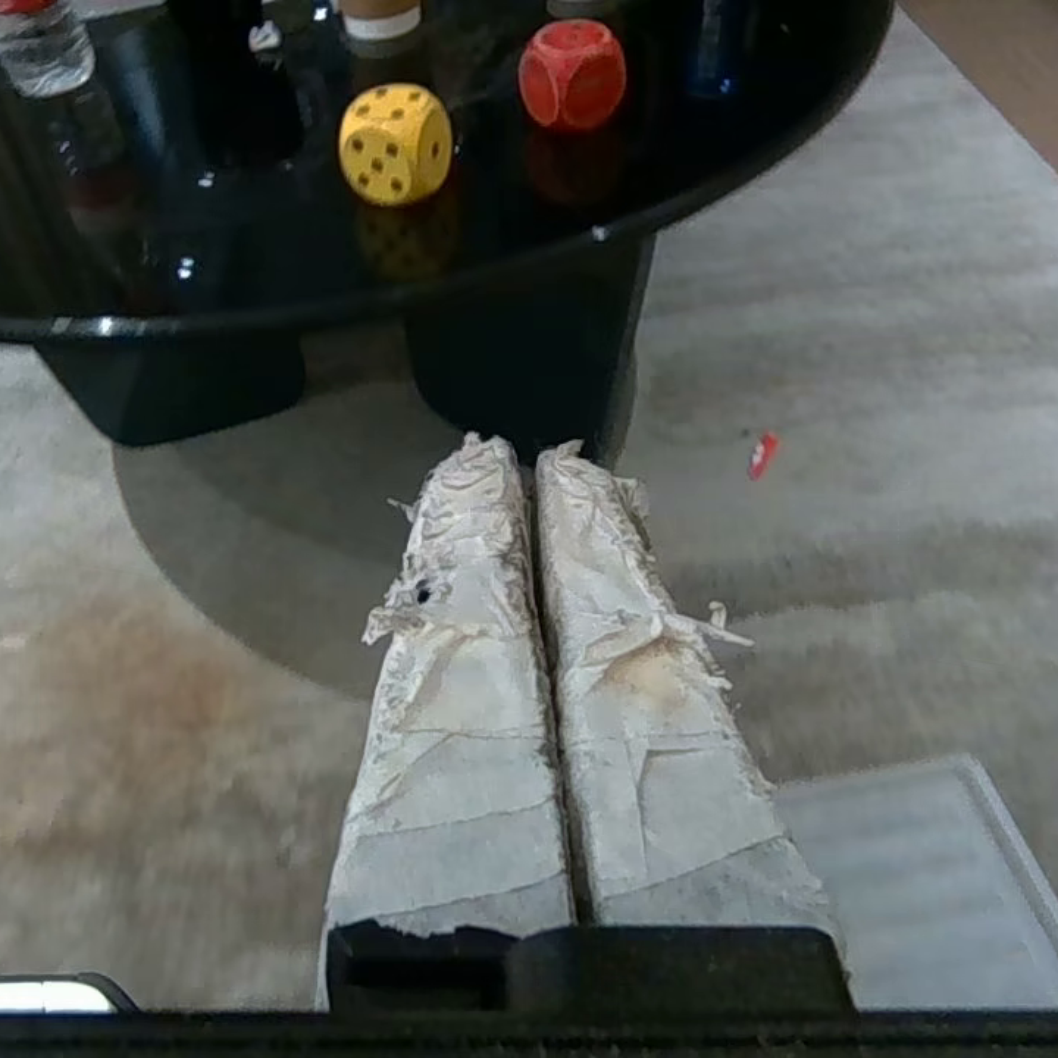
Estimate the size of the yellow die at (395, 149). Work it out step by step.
Physical size ≈ 6.6 cm
Opposite edges: (395, 84), (395, 204)
Size in pixels = 204 - 84 = 120 px
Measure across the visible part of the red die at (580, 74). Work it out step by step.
Physical size ≈ 6.5 cm
Opposite edges: (519, 74), (625, 74)
Size in pixels = 625 - 519 = 106 px
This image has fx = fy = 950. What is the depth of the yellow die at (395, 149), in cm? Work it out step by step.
Distance from the camera = focal length * physical size / size in pixels = 950 * 6.6 / 120 = 52.2 cm
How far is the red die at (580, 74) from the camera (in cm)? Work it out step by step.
Distance from the camera = focal length * physical size / size in pixels = 950 * 6.5 / 106 = 58.3 cm
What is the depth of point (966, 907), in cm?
67.4
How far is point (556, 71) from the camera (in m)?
0.568
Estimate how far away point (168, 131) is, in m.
0.663
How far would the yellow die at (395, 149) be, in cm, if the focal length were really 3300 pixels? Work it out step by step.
Distance from the camera = focal length * physical size / size in pixels = 3300 * 6.6 / 120 = 181.5 cm
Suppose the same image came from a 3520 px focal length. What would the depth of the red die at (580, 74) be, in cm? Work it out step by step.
Distance from the camera = focal length * physical size / size in pixels = 3520 * 6.5 / 106 = 215.8 cm
